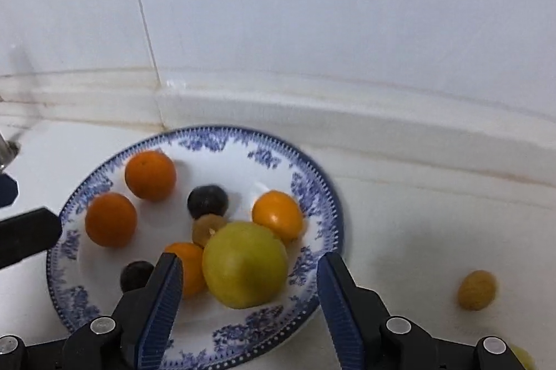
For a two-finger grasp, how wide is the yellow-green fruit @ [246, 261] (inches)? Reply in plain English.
I'd put it at 1.8 inches.

